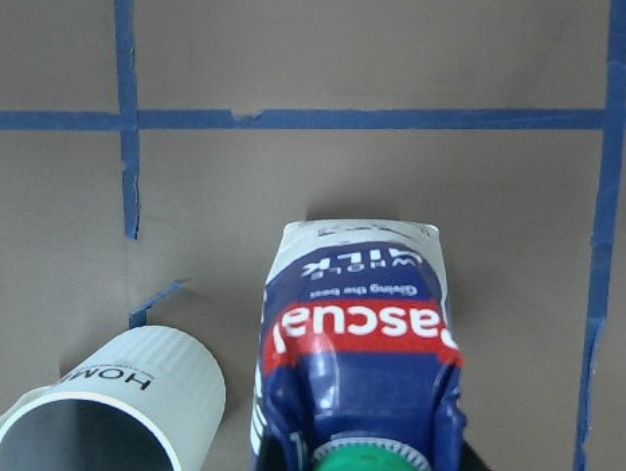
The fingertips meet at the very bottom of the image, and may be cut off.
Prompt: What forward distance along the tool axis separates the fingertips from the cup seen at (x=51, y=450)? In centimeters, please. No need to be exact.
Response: About 14 cm.

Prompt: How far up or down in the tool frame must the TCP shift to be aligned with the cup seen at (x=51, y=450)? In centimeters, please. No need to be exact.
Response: 6 cm down.

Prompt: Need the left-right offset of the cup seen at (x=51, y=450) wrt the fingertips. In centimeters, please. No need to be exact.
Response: 14 cm left.

